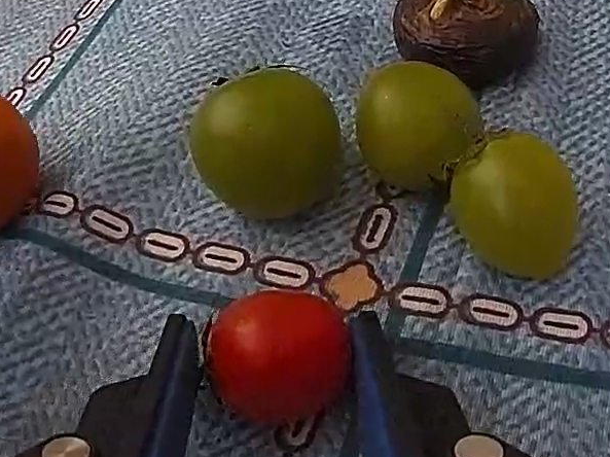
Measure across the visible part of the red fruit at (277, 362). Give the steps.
Real size ≈ 2.5 cm
Opposite edges: (277, 290), (277, 424)
Size in pixels = 424 - 290 = 134 px
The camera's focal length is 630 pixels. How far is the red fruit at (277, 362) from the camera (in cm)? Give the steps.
Depth = focal length × real size / size in pixels = 630 × 2.5 / 134 = 11.8 cm
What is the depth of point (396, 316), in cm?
12.9
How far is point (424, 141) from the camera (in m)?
0.134
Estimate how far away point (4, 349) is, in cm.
13.8
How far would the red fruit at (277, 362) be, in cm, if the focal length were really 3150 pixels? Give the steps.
Depth = focal length × real size / size in pixels = 3150 × 2.5 / 134 = 58.8 cm
